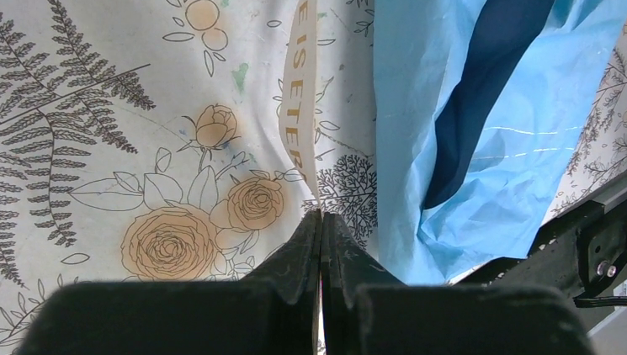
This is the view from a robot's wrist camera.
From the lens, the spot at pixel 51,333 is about 3.2 cm away.
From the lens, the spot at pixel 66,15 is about 12.8 cm away.
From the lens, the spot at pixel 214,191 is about 16.2 cm away.
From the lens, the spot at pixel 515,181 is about 17.6 cm away.
